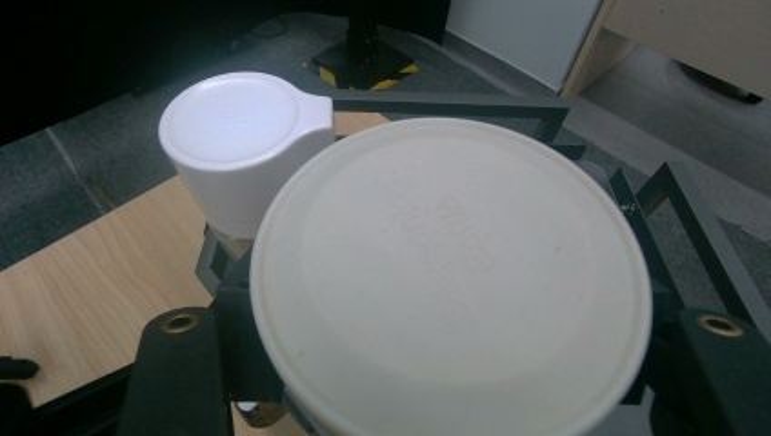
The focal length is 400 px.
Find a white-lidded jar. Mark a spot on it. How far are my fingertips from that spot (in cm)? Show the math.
Where the fingertips would meet: at (416, 241), depth ≈ 11.2 cm
White-lidded jar: at (450, 273), depth ≈ 7.1 cm
Ahead = object depth - fingertip depth = 7.1 - 11.2 = -4.1 cm
Right of the fingertips ≈ 0.3 cm
Down from the fingertips ≈ 0.3 cm
Distance = √(ahead² + right² + down²) = √((-4.1)² + 0.3² + 0.3²) = 4.1 cm
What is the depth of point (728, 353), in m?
0.060
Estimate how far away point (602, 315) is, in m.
0.066
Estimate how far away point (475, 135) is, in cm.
8.9
